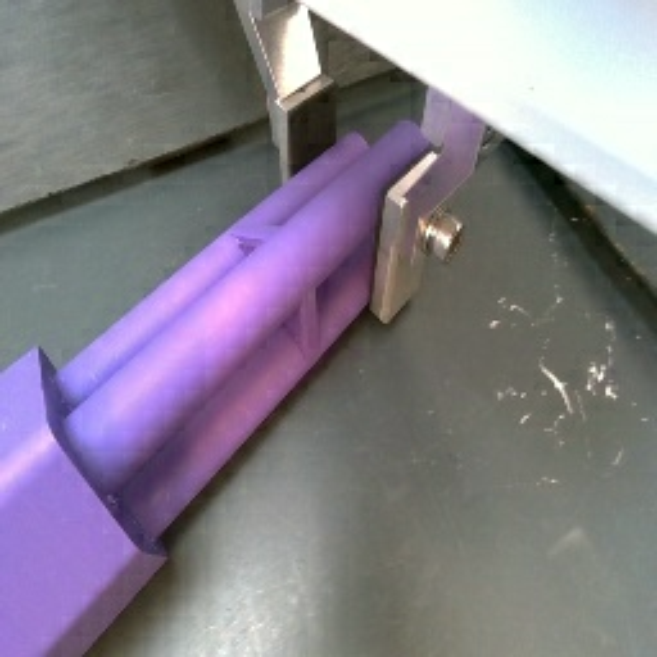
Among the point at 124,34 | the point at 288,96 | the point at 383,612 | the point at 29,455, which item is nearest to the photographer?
the point at 29,455

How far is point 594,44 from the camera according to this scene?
0.060 meters

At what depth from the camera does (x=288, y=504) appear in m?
0.119

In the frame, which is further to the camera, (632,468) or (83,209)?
(83,209)

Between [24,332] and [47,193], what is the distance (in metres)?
0.046

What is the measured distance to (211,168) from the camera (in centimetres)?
17.9

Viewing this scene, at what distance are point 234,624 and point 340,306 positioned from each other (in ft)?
0.254

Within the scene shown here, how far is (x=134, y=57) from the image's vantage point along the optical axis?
16.3 centimetres

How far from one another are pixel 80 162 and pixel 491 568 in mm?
187

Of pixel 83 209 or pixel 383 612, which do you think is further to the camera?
pixel 83 209

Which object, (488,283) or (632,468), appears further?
(488,283)

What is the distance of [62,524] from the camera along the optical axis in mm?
85

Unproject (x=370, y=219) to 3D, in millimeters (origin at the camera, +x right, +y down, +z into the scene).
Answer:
(15, -26, 123)

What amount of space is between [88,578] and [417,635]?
8.1 centimetres

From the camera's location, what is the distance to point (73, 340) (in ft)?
0.475

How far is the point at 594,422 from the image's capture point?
0.127 meters

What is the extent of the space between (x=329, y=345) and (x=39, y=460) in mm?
85

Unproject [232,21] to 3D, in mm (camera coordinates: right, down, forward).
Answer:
(-38, -99, 169)

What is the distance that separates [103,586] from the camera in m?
0.091

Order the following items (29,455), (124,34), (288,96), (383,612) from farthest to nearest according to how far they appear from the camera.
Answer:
(124,34) > (288,96) > (383,612) > (29,455)

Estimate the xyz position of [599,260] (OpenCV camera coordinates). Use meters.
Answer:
(0.107, -0.020, 0.153)

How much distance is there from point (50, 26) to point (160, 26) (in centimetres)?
4.0

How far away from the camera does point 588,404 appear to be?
5.10 inches
